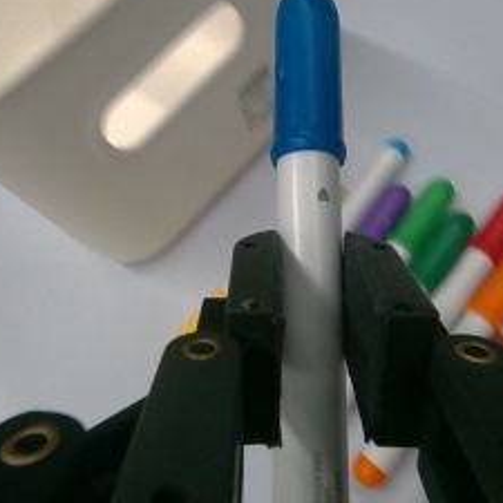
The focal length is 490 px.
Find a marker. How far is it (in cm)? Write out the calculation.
Position in the image: (309, 150)
Opposite edges: (282, 244), (340, 244)
Size in pixels = 340 - 282 = 58 px
Physical size: about 1.2 cm
Distance = focal length * physical size / size in pixels = 490 * 1.2 / 58 = 10.1 cm
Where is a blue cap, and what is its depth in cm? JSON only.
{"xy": [309, 119], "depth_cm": 10.7}
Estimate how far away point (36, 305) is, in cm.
29.6
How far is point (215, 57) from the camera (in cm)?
33.9
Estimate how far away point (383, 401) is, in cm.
7.4
